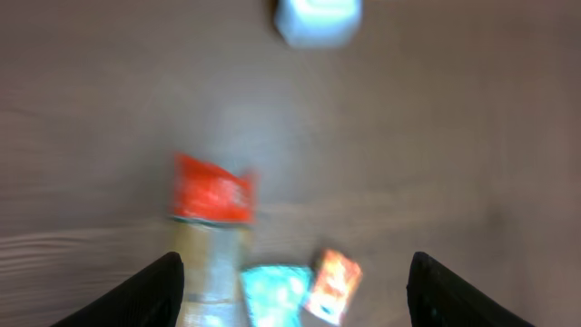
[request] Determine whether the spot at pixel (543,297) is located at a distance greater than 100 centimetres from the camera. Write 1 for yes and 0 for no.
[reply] 0
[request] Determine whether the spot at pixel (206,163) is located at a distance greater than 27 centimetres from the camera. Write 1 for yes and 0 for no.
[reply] 1
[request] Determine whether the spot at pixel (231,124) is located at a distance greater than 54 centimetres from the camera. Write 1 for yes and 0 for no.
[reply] 0
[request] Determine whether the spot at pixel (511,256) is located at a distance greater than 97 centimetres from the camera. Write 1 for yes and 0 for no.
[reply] 0
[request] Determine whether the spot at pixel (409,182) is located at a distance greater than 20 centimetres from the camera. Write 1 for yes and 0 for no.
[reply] 1
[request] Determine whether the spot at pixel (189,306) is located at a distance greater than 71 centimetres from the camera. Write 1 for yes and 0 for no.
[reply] 0
